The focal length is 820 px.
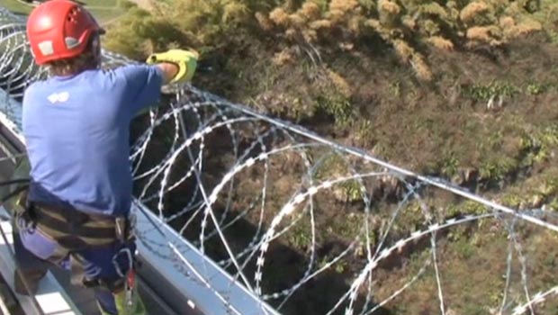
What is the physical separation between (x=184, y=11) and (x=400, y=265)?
369 cm

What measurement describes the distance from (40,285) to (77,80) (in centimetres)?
128

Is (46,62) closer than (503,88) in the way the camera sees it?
Yes

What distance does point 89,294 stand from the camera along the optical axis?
339 centimetres

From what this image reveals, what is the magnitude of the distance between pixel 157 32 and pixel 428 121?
340cm

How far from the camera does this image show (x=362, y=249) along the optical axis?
891cm

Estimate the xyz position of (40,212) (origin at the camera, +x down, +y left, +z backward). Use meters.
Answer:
(0.16, 0.70, -2.40)

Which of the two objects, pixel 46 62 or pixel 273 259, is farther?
pixel 273 259

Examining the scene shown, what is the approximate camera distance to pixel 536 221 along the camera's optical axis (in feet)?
7.42

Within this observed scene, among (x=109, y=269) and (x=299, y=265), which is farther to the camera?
(x=299, y=265)

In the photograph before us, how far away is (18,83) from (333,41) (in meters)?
4.57

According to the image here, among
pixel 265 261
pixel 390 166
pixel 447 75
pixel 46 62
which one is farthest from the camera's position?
pixel 447 75

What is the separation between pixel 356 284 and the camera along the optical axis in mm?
2709

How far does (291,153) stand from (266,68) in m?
1.19

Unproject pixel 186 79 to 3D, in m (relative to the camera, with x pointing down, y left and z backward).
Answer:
(-0.25, 0.29, -2.62)

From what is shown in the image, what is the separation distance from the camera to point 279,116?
30.9ft

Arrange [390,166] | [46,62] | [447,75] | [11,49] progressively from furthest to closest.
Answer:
[447,75] → [11,49] → [390,166] → [46,62]

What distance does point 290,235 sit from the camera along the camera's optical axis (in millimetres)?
8656

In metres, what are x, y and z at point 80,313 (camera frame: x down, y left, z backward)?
(0.60, 0.76, -3.15)

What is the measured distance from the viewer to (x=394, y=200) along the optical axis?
30.2 feet

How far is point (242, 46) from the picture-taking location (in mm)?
9609

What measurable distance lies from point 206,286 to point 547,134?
7620 millimetres

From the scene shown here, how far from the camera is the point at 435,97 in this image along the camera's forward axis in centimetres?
1006
